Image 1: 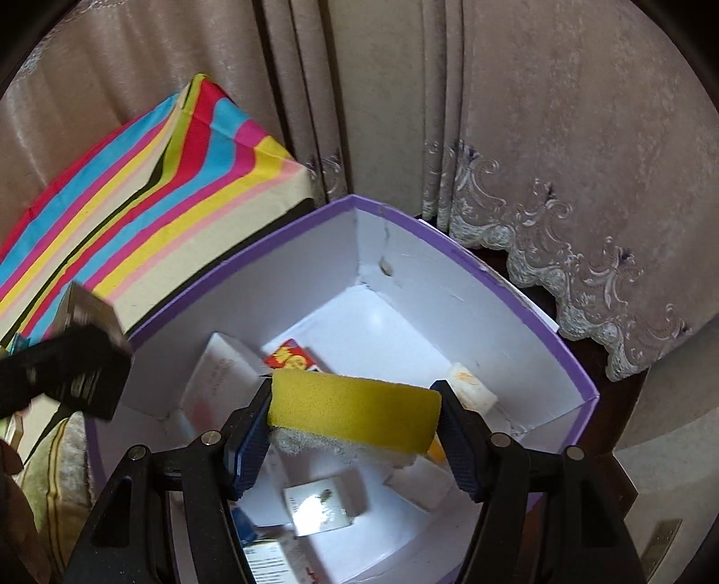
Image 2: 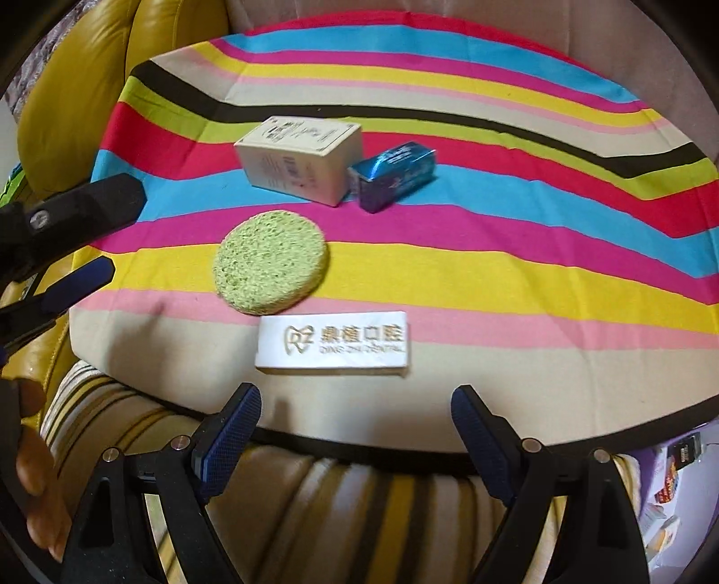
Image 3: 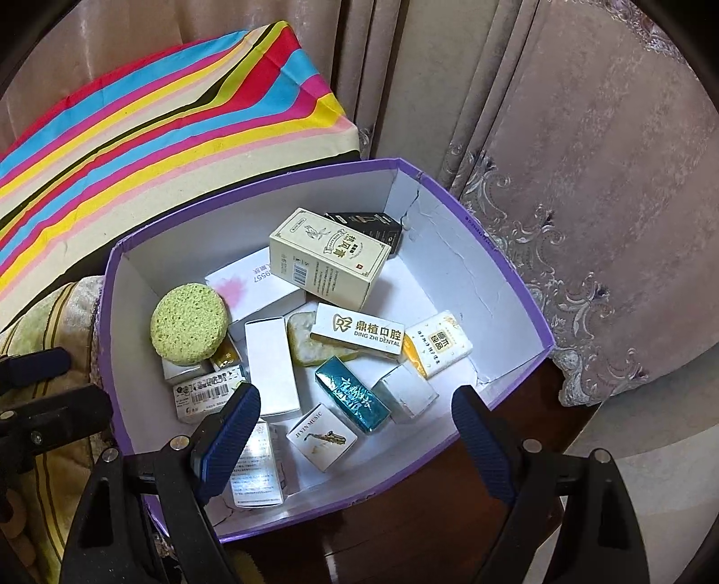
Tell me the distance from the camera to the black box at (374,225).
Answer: Looks like 28.9 centimetres.
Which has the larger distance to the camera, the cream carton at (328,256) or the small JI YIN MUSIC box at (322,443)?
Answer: The cream carton is further away.
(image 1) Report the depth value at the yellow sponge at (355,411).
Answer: The camera is 8.9 centimetres from the yellow sponge at (355,411).
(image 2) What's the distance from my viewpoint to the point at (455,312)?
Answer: It's roughly 15.7 centimetres from the lens.
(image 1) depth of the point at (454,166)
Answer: Maybe 75.9 centimetres.
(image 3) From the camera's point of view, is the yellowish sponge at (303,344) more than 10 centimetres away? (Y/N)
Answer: Y
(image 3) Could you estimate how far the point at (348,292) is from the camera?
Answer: It's 23.9 centimetres away.
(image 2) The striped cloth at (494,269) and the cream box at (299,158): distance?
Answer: It comes to 15.4 centimetres.
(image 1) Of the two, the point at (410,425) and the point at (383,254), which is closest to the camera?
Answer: The point at (410,425), I think.
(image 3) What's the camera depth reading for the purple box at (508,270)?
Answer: Looks like 20.9 centimetres.
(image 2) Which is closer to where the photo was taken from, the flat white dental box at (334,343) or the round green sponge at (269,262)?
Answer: The flat white dental box, it seems.
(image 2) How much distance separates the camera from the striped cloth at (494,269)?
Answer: Close to 16.8 centimetres.
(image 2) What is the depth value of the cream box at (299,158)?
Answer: Roughly 17.0 centimetres from the viewpoint.
